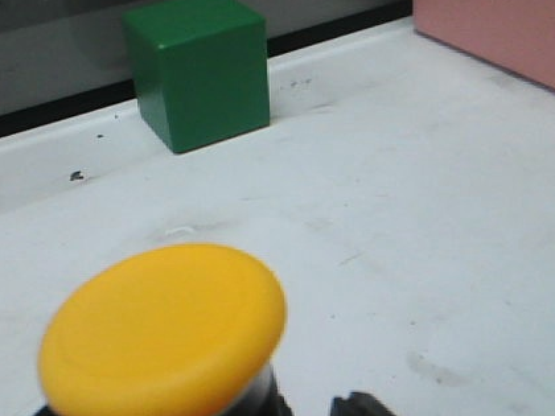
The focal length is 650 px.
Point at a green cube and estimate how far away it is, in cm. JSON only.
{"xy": [196, 48], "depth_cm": 26.2}
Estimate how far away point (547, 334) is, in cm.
18.7
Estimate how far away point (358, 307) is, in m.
0.203
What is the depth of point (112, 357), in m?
0.094
